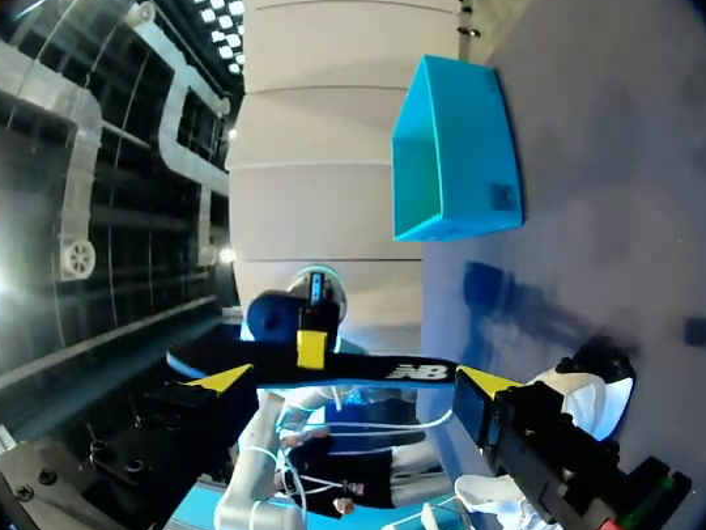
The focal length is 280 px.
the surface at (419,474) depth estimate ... 1.18 metres
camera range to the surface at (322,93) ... 1.86 metres
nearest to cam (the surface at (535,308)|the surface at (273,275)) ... the surface at (535,308)
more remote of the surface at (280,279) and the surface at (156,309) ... the surface at (156,309)
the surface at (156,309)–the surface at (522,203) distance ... 4.92 metres
